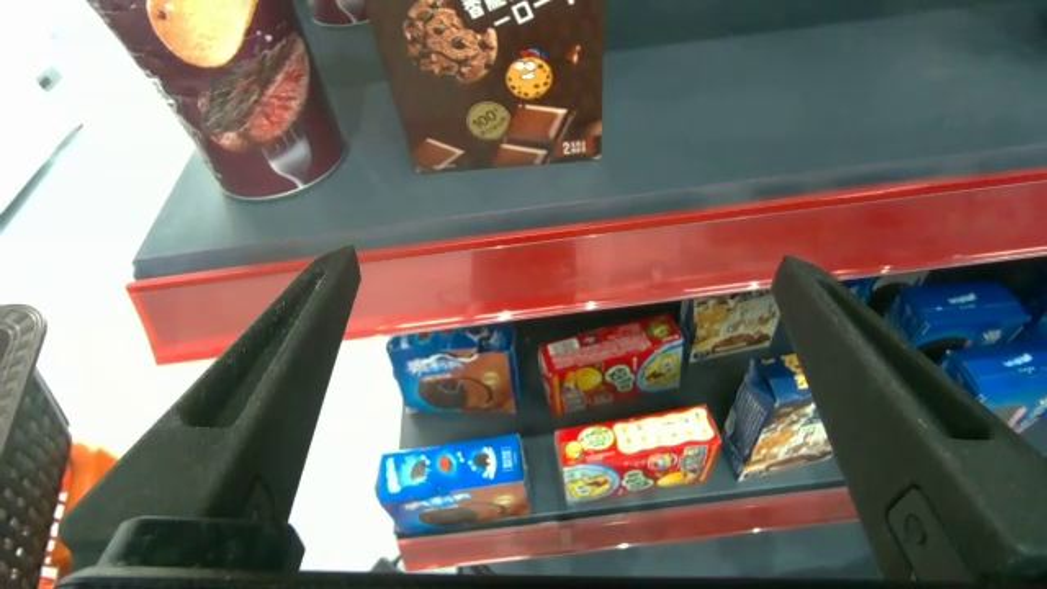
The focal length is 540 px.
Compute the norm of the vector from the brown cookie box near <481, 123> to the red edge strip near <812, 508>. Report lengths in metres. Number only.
0.50

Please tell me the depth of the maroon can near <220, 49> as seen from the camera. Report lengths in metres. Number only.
0.20

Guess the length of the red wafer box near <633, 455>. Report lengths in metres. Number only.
0.14

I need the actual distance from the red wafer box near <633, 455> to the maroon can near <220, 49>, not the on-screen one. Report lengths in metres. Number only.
0.40

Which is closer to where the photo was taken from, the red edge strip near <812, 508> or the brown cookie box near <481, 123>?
brown cookie box

